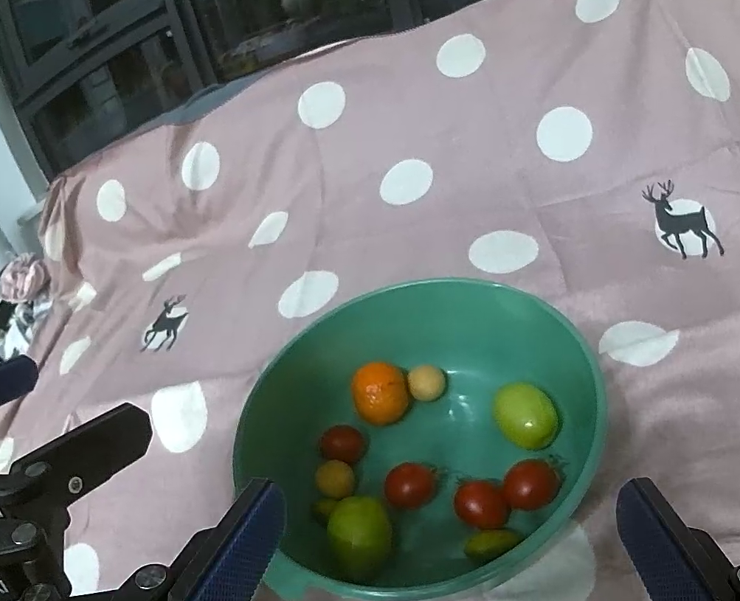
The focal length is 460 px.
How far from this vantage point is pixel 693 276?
0.347m

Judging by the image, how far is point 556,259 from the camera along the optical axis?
0.399 meters

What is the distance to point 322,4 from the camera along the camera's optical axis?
1.091m

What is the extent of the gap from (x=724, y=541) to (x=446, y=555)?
16.5 cm

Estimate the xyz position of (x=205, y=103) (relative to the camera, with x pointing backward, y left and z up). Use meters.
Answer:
(-0.671, 0.281, 0.327)

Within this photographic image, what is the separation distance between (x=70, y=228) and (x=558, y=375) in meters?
0.801

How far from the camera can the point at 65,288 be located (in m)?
0.696

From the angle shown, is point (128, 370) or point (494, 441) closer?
point (494, 441)

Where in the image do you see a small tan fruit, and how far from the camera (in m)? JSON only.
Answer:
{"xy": [426, 382], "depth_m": 0.310}

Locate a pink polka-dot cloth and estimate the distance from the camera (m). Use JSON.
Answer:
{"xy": [716, 406], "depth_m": 0.243}

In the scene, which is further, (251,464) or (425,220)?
(425,220)

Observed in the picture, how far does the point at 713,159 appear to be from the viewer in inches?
14.59

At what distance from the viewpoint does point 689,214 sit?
38.7 cm

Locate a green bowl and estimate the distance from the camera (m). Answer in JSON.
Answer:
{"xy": [339, 332], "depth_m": 0.314}

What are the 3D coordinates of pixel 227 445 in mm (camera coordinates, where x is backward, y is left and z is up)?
(-344, 119, -113)

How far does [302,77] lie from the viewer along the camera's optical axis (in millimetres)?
604

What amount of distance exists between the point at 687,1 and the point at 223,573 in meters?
0.629

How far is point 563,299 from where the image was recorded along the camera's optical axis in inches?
14.03

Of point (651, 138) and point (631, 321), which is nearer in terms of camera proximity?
point (631, 321)

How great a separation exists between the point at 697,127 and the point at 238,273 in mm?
568
